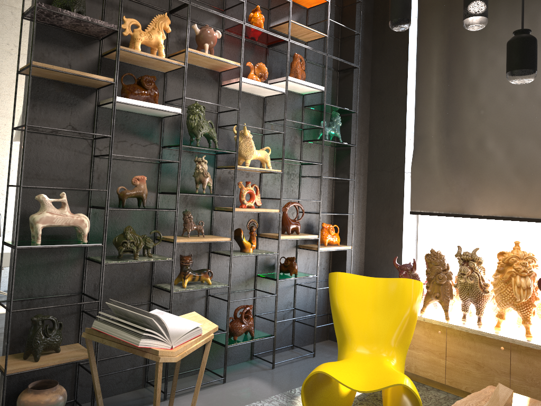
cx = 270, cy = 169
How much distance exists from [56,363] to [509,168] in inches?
140

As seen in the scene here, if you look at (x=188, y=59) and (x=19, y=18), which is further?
(x=188, y=59)

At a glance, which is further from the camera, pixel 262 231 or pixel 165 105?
pixel 262 231

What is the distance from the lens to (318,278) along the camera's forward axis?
13.8ft

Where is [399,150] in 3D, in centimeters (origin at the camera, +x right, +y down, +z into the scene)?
(128, -18, 461)

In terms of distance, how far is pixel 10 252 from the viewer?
9.22 ft

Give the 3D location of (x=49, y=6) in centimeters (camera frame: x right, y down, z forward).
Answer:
(-126, -93, 267)

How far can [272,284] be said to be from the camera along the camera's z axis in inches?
165

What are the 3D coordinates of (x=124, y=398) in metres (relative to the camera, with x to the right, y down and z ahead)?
(-0.98, 1.54, 3.14)

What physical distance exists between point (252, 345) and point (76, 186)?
203cm

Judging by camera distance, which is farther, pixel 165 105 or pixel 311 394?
pixel 165 105

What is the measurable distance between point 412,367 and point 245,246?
162 centimetres

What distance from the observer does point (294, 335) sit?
14.3ft

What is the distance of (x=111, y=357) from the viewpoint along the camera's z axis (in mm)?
3154

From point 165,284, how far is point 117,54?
1645 mm

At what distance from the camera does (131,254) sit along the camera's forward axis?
10.7 ft

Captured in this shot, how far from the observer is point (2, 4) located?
280 centimetres

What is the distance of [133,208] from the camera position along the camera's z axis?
301cm

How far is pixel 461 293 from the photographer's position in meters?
3.46

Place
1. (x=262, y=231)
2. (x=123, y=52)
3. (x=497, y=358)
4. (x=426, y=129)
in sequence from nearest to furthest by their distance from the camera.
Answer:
(x=123, y=52) → (x=497, y=358) → (x=262, y=231) → (x=426, y=129)

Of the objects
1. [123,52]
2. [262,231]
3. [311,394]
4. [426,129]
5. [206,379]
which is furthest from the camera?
[426,129]

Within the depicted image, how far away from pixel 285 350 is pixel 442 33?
329cm

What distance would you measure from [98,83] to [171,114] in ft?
1.77
